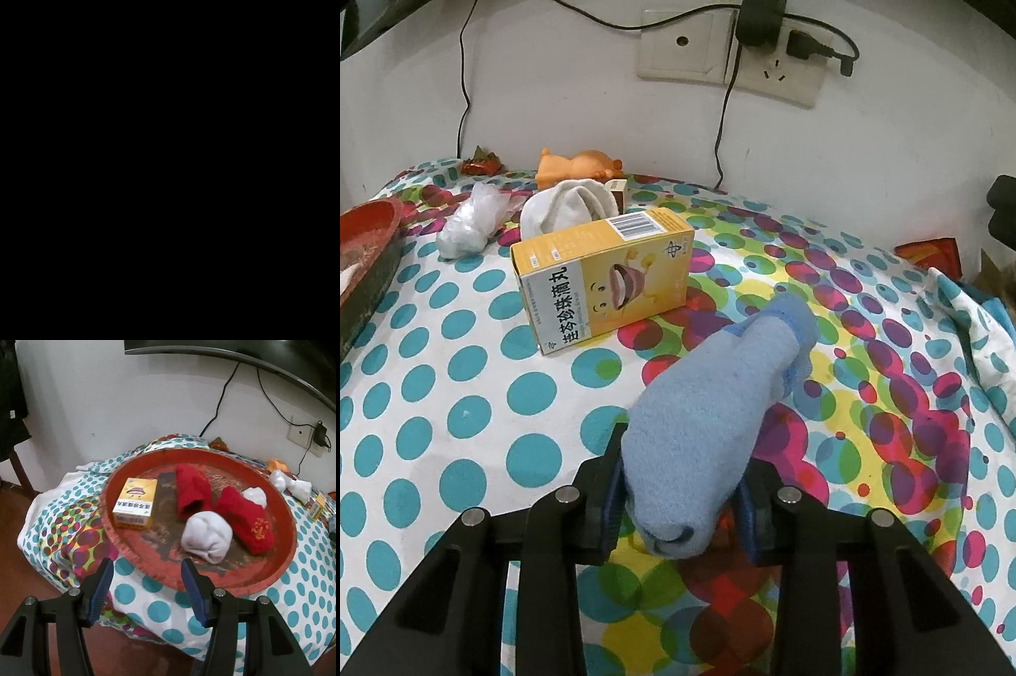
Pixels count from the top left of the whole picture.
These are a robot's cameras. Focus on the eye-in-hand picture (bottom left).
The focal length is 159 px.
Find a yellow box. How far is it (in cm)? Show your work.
Location: (135, 504)
Opposite edges: (117, 499), (152, 505)
Size in pixels = sqrt((152 - 117)^2 + (505 - 499)^2) = 36 px
Actual size: about 5.1 cm
Depth = focal length * actual size / size in pixels = 159 * 5.1 / 36 = 22.5 cm
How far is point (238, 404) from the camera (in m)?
0.32
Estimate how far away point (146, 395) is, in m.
0.41
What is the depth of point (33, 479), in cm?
109.2
